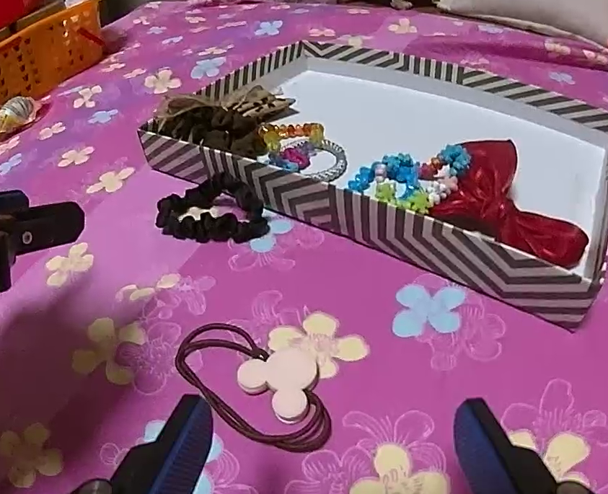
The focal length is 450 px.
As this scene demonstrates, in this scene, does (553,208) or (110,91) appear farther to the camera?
(110,91)

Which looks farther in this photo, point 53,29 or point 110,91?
point 53,29

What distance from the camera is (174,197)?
285 mm

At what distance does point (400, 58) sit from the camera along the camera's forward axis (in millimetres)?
391

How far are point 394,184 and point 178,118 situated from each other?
6.40 inches

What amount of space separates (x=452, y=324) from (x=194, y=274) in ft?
0.47

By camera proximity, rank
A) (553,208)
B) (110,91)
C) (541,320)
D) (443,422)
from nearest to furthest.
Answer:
(443,422) → (541,320) → (553,208) → (110,91)

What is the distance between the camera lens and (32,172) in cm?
38.3

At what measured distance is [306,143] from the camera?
1.071 ft

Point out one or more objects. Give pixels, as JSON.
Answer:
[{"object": "pale mouse-shaped hair tie", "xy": [275, 373]}]

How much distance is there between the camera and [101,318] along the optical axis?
23.1cm

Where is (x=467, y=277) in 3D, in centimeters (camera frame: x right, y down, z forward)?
(8.3, 1.5, 21.3)

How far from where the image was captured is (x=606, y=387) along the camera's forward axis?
16.5 centimetres

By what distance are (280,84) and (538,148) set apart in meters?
0.26

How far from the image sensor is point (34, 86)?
1.881 feet

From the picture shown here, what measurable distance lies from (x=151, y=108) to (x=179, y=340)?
326mm

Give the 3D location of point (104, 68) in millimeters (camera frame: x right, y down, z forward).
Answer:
(-318, -289, 615)

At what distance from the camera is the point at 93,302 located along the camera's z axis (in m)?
0.24
